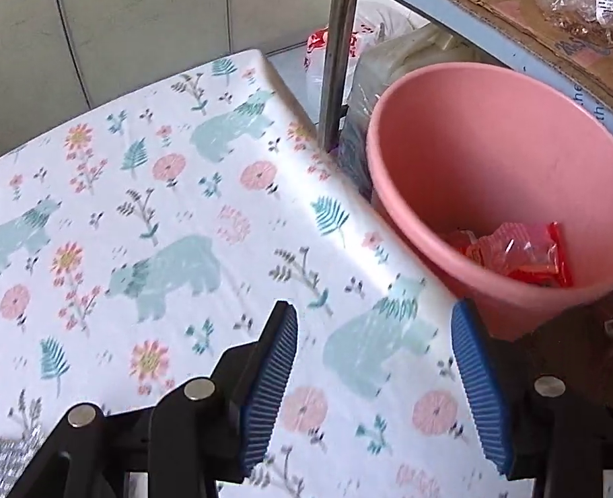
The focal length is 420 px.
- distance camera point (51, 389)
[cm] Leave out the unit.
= 17.9
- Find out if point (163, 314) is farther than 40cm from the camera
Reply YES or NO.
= NO
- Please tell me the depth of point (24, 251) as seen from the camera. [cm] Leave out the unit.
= 21.7
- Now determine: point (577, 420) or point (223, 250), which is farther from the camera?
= point (223, 250)
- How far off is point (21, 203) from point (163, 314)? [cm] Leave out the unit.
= 13.7
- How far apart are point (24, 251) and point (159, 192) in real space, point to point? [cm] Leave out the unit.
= 9.9
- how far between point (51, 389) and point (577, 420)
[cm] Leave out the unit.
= 22.3
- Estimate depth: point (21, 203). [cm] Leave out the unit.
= 23.2
